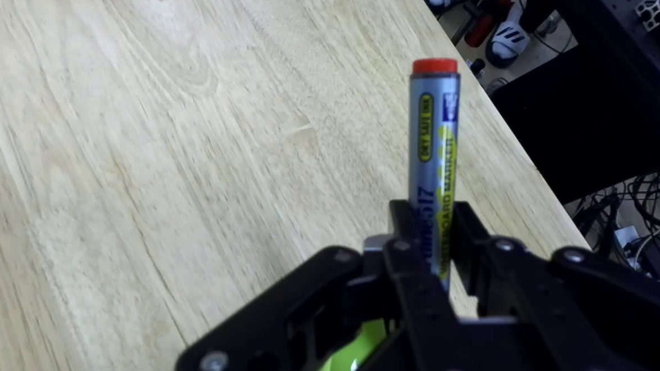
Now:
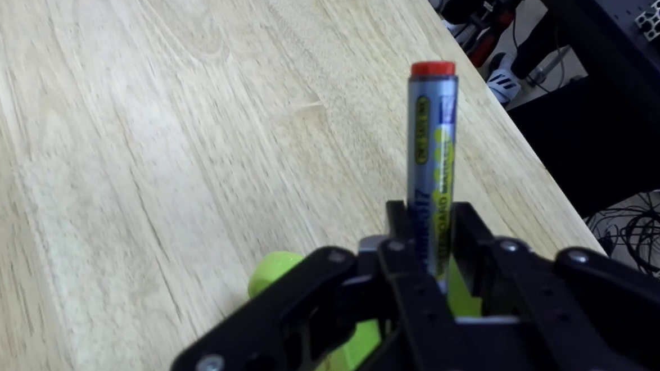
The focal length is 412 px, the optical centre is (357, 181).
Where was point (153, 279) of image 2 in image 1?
[163, 321]
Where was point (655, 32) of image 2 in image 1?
[655, 22]
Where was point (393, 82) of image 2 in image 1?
[383, 93]
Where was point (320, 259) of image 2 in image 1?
on the gripper
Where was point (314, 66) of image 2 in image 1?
[303, 86]
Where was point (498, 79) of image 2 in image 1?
[506, 32]
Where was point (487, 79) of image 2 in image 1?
[494, 33]
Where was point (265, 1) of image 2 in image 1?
[250, 18]
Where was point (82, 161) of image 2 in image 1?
[88, 213]
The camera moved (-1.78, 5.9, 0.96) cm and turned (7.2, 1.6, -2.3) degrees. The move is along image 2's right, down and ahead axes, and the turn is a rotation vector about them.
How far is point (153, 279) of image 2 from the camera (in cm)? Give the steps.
Same point in image 1: (163, 321)
Lens distortion: small
Corrected for the turn = (163, 321) rotated by (-7.2, -1.6, 2.3) degrees = (131, 375)
Disparity in y = 375 - 279 = 96 px
Pixels from centre = 375 - 181 = 194 px
Depth = (focal length * move down - pixels from centre * move ahead) / disparity = (412 * 5.9 - 194 * 0.96) / 96 = (2430.8 - 186.24) / 96 = 2244.56 / 96 = 23.4 cm
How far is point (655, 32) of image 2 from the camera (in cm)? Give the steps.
Same point in image 1: (655, 22)
Lens distortion: small
Corrected for the turn = (655, 22) rotated by (-7.2, -1.6, 2.3) degrees = (632, 92)
Disparity in y = 92 - 32 = 60 px
Pixels from centre = 92 - 181 = -89 px
Depth = (focal length * move down - pixels from centre * move ahead) / disparity = (412 * 5.9 - (-89) * 0.96) / 60 = (2430.8 - (-85.44)) / 60 = 2516.24 / 60 = 41.9 cm
